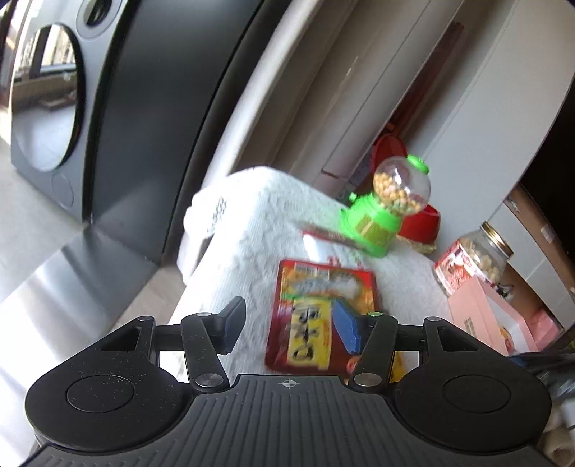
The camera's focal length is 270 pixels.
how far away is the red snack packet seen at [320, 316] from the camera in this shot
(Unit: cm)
20.2
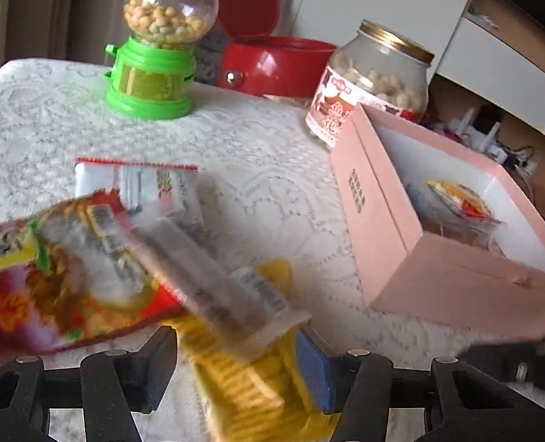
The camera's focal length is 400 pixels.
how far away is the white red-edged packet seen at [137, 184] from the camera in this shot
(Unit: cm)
23.9
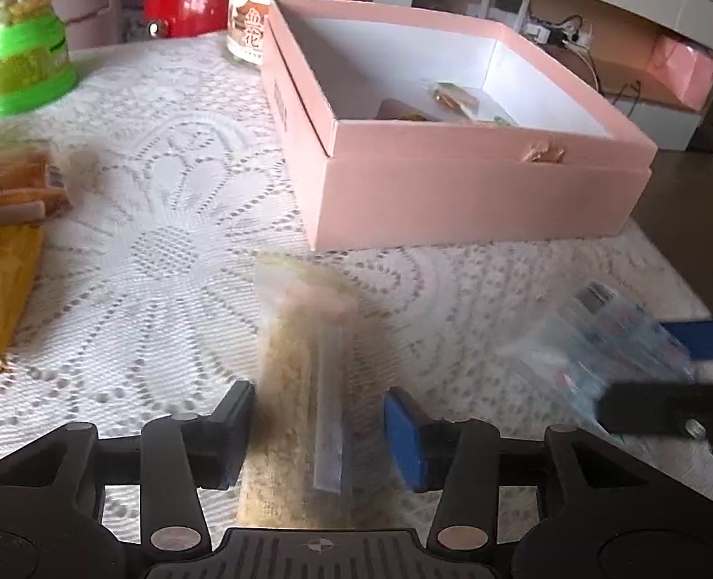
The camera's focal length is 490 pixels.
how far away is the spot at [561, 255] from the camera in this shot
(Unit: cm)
25.1
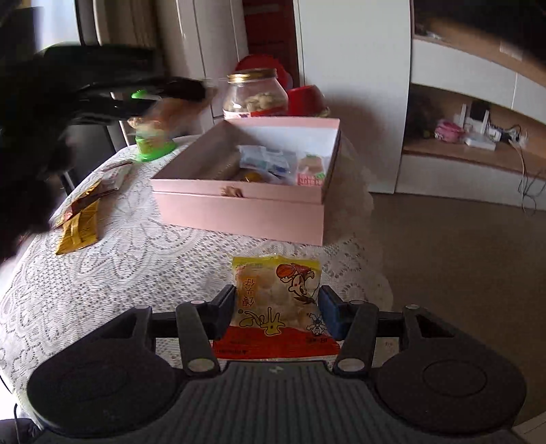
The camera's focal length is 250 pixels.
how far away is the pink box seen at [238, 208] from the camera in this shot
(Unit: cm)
24.7
